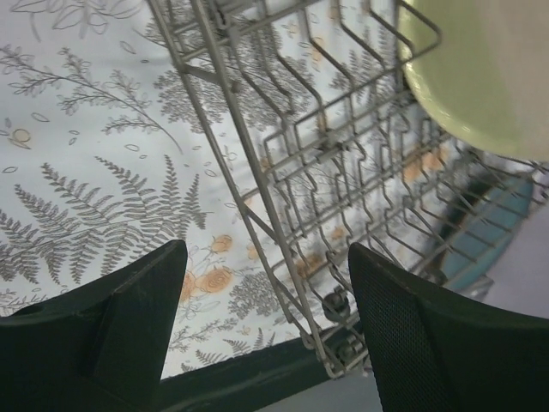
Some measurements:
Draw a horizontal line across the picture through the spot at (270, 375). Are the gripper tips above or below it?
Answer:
above
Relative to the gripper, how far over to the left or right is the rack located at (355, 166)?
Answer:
right by 0.085 m
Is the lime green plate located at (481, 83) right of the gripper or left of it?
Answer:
right
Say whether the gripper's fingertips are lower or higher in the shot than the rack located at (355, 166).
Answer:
lower
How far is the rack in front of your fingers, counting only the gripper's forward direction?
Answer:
around 0.158 m
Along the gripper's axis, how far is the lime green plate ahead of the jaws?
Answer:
around 0.180 m
